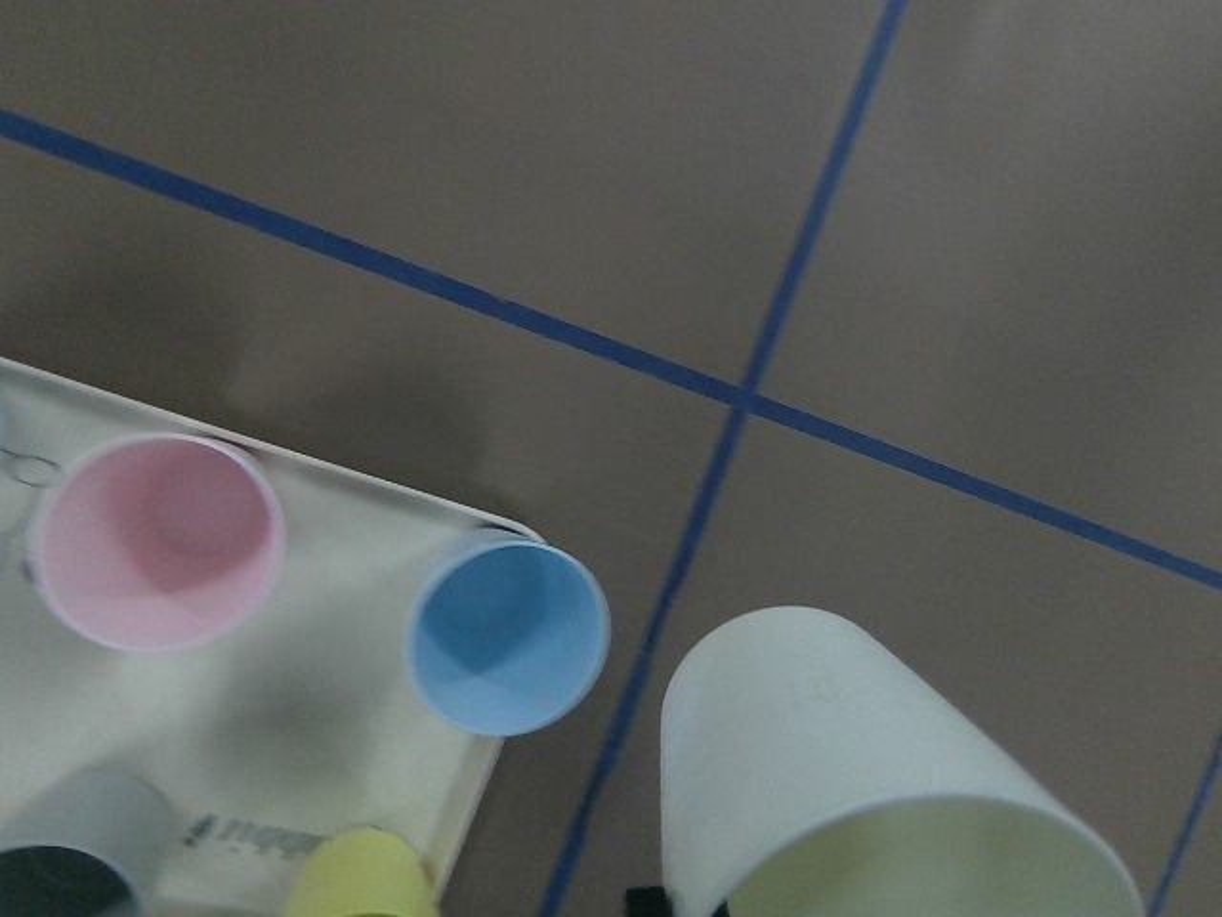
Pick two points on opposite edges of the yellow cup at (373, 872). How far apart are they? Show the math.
Actual size: about 5.3 cm
Endpoints: (300, 872), (424, 872)
Size in pixels = 424 - 300 = 124 px
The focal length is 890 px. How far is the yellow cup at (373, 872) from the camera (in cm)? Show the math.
Depth = focal length * actual size / size in pixels = 890 * 5.3 / 124 = 38.0 cm
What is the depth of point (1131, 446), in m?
0.520
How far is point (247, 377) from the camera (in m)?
0.376
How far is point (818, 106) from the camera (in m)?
0.436
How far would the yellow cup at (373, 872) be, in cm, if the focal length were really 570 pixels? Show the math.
Depth = focal length * actual size / size in pixels = 570 * 5.3 / 124 = 24.4 cm
